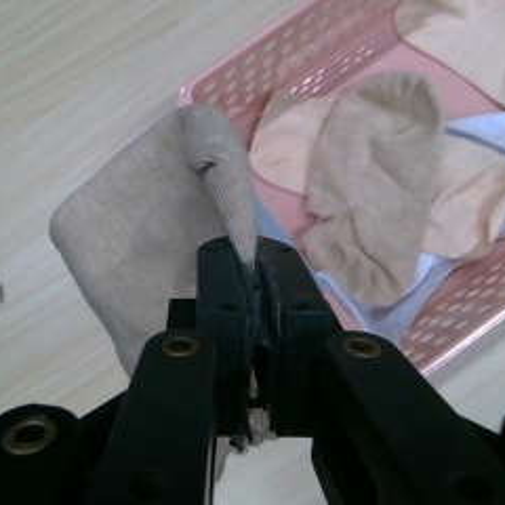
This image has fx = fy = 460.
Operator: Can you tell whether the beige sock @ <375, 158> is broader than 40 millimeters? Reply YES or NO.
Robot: YES
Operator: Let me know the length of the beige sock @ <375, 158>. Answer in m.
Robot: Probably 0.153 meters.
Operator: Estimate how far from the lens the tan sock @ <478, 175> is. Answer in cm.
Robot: Roughly 30.6 centimeters.
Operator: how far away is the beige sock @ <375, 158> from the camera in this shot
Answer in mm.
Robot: Its depth is about 319 millimeters.
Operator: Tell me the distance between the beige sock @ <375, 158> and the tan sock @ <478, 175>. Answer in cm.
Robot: 6.8 centimeters
